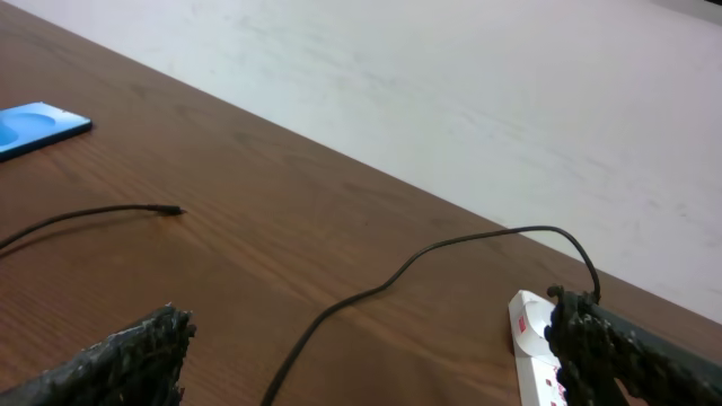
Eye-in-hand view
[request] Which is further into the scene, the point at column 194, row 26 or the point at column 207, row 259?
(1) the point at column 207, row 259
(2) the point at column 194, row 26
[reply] (2) the point at column 194, row 26
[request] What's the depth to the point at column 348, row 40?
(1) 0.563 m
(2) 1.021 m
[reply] (1) 0.563 m
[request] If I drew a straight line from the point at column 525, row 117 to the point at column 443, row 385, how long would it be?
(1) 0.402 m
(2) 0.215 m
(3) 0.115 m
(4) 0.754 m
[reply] (1) 0.402 m
